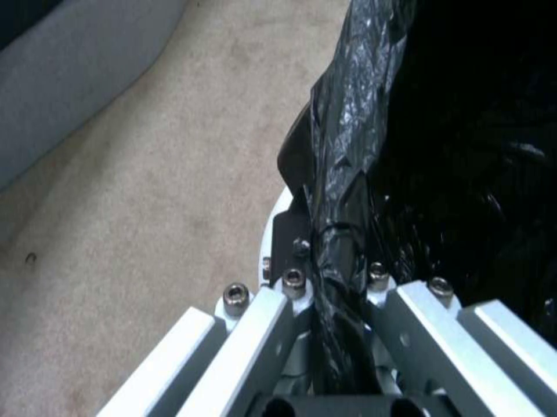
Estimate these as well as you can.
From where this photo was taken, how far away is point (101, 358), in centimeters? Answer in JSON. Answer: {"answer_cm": 42.1}
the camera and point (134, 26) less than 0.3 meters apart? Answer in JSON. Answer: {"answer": false}
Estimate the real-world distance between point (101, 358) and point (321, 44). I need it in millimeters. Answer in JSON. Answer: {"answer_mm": 758}
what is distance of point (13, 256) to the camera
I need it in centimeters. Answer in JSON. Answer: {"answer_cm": 48.3}
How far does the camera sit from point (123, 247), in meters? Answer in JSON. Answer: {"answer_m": 0.504}
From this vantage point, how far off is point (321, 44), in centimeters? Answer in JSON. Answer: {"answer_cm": 81.1}
